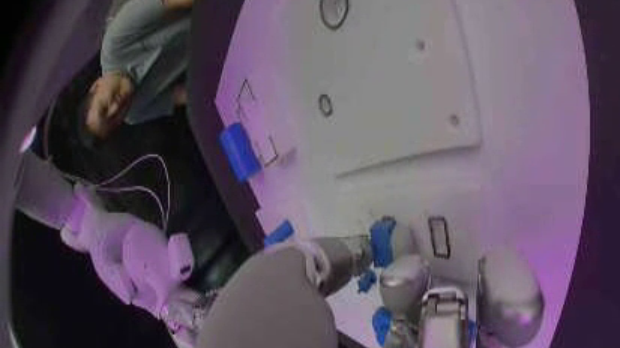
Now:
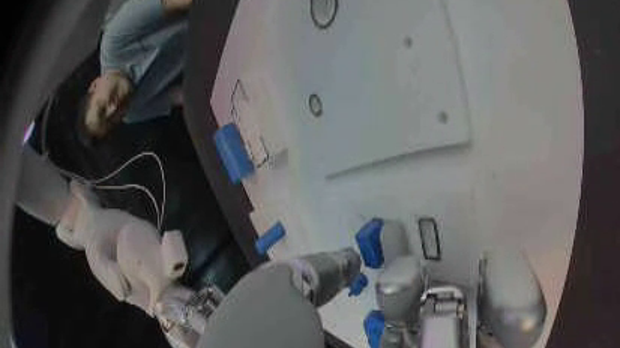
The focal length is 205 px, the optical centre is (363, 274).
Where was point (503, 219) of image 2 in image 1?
[511, 219]
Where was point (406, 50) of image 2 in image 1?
[418, 53]
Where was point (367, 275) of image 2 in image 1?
[375, 273]
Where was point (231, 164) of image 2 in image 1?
[238, 163]
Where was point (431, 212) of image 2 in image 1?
[441, 211]
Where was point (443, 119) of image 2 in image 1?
[454, 121]
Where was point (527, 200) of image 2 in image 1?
[535, 200]
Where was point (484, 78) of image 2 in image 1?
[494, 82]
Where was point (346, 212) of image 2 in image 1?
[355, 211]
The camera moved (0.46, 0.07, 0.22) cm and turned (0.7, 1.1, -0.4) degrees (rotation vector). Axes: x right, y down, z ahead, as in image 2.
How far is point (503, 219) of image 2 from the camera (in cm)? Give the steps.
In image 1: (511, 219)
Lens distortion: too large to triangulate
Estimated depth ~ 8.6 cm
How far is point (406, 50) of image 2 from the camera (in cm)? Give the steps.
In image 1: (418, 53)
Lens distortion: too large to triangulate
Estimated depth ~ 6.7 cm
